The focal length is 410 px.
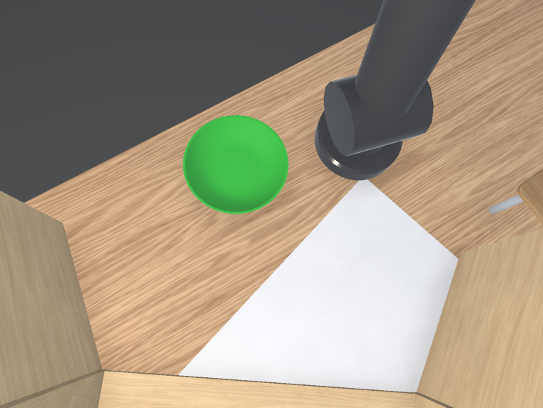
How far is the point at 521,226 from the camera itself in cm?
62.2

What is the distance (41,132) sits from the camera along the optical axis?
4.372 feet

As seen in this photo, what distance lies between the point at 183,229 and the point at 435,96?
45.9cm

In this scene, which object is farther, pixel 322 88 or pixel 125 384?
pixel 322 88

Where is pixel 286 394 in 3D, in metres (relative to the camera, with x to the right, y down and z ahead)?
(0.019, 0.244, 0.527)

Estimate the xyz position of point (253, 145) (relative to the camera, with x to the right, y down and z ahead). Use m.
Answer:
(-0.027, -0.089, 0.622)

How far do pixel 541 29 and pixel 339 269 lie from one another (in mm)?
573

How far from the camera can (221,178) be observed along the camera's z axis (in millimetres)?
607

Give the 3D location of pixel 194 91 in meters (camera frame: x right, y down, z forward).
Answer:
(-0.265, -0.389, 1.408)

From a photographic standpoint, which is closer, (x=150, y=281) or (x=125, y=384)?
(x=125, y=384)

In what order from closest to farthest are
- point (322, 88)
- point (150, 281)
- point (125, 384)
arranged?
point (125, 384) < point (150, 281) < point (322, 88)

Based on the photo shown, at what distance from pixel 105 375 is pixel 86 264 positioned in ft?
0.486

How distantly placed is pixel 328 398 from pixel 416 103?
38.7 cm

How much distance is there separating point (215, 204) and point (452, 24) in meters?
0.362

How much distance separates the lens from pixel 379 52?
41.2 cm

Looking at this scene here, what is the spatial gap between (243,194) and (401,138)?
0.233 m

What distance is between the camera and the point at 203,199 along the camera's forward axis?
0.571 m

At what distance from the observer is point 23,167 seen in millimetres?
1298

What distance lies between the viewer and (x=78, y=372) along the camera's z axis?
18.01 inches

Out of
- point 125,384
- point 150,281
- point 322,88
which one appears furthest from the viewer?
point 322,88

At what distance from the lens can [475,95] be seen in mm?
678

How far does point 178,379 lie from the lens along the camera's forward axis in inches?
20.60
